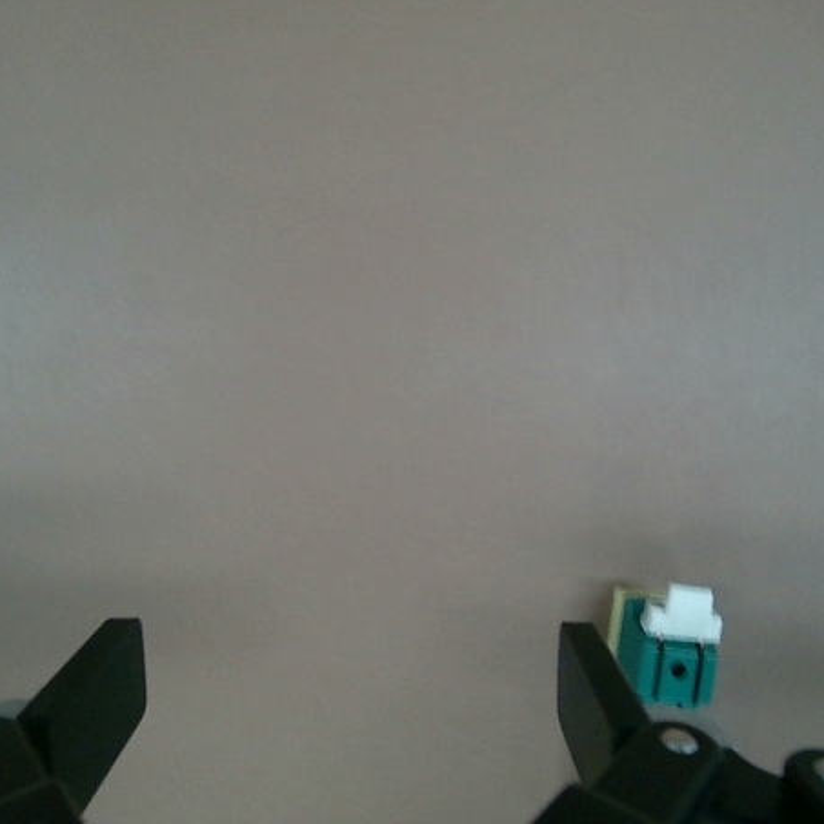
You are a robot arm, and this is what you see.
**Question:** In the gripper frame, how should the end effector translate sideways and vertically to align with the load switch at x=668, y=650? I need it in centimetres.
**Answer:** 15.2 cm right, then 8.8 cm down

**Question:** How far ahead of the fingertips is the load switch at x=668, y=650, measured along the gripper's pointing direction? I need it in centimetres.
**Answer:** 19.4 cm

